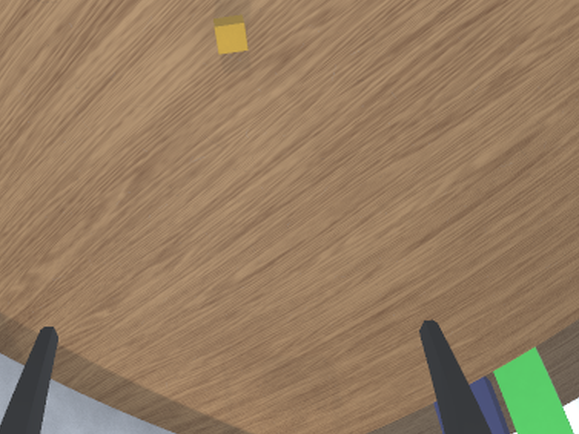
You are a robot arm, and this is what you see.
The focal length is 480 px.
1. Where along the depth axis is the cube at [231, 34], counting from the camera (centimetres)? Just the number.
31.7
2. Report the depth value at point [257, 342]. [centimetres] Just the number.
59.3
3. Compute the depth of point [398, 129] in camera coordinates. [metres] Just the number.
0.416
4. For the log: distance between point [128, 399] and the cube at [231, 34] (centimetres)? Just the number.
56.6
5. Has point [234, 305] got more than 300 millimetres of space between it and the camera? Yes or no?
yes
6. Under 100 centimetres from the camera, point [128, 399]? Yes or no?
yes
